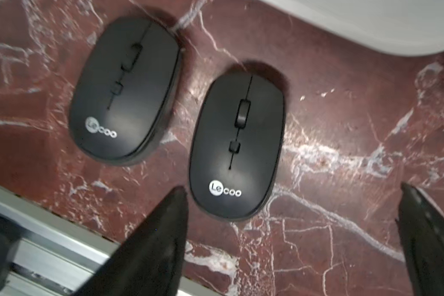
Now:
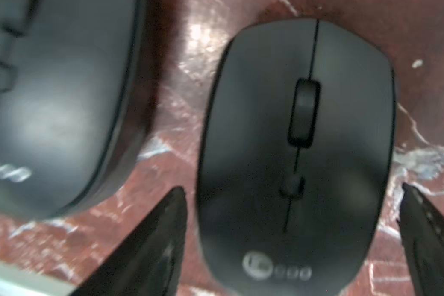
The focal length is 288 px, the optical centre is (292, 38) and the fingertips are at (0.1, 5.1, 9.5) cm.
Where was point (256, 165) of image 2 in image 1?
[219, 136]
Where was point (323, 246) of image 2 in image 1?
[248, 177]
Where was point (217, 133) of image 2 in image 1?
[203, 122]
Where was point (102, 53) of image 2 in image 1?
[158, 82]
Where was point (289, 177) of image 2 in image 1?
[233, 142]
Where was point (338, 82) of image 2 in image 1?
[259, 102]
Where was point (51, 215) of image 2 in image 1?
[119, 160]
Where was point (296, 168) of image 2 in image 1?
[237, 138]
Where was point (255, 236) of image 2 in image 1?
[216, 172]
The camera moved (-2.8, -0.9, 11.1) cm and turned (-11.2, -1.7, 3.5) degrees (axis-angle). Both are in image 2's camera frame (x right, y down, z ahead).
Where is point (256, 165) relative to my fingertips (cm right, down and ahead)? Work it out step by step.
Same point in image 1: (219, 136)
Lens distortion: small
With the camera's turn undone = (219, 136) rotated by (11.2, 1.7, -3.5) degrees = (235, 80)
Shift in y = 80 − 165 = -85 px
Pixels from centre = 80 − 38 = 42 px
Depth = (focal length × move down − pixels from centre × move ahead) / shift = (288 × (-0.9) − 42 × 11.1) / (-85) = (-259.2 − 466.2) / (-85) = -725.4 / (-85) = 8.5 cm
Right of the camera ≈ -1.1 cm
Down from the camera ≈ 3.5 cm
From the fingertips = (right, down, depth) − fingertips = (-1.1, 3.5, 8.5) − (0.1, 5.1, 9.5) = (-1.2, -1.6, -1.0) cm
Between the fingers? no
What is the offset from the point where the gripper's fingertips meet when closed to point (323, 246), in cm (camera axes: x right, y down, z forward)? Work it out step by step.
Same point in image 1: (248, 177)
Lens distortion: small
With the camera's turn undone = (248, 177) rotated by (11.2, 1.7, -3.5) degrees = (266, 114)
Shift in y = 114 − 246 = -132 px
Pixels from centre = 114 − 38 = 76 px
Depth = (focal length × move down − pixels from centre × move ahead) / shift = (288 × (-0.9) − 76 × 11.1) / (-132) = (-259.2 − 843.6) / (-132) = -1102.8 / (-132) = 8.4 cm
Right of the camera ≈ 0.9 cm
Down from the camera ≈ 5.6 cm
From the fingertips = (right, down, depth) − fingertips = (0.9, 5.6, 8.4) − (0.1, 5.1, 9.5) = (0.8, 0.5, -1.1) cm
Between the fingers? yes
